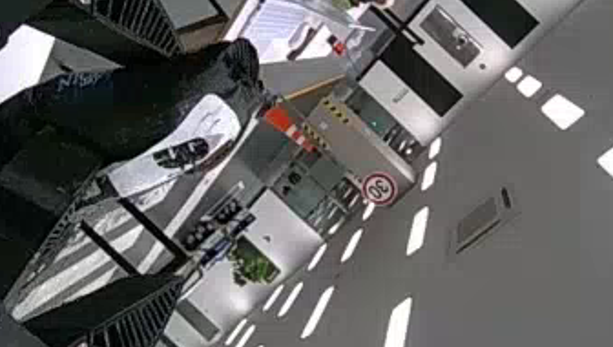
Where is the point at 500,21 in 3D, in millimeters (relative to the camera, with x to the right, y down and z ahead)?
(4273, -3356, 8431)

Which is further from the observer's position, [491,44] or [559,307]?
[491,44]

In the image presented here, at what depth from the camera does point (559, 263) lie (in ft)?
8.430

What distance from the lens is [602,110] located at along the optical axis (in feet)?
12.206

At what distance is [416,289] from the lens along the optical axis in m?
4.141

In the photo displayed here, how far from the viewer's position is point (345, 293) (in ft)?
19.907

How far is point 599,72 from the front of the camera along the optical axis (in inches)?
177.24

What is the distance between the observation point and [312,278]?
333.33 inches

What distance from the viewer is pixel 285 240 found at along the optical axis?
1074.0 cm

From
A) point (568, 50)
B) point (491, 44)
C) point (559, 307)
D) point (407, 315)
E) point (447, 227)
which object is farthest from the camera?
point (491, 44)

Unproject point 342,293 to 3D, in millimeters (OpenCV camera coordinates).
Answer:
(565, 1881, 6177)

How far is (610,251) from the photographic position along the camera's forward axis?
2.270 meters

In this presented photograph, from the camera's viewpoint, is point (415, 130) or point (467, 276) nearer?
point (467, 276)

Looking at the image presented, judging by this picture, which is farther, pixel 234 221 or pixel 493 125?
pixel 234 221

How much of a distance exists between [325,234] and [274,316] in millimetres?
3007

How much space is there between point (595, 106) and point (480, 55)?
5.315 meters

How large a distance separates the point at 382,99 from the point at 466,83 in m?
1.967

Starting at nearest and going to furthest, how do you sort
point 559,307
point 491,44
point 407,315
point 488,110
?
point 559,307
point 407,315
point 488,110
point 491,44

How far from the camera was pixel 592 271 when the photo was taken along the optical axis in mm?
2277

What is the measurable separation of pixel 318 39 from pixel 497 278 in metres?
2.437

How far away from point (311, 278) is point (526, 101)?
17.962 ft

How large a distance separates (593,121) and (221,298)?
873.9 centimetres

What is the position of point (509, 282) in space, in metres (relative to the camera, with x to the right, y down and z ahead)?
(1.530, 0.818, 2.881)
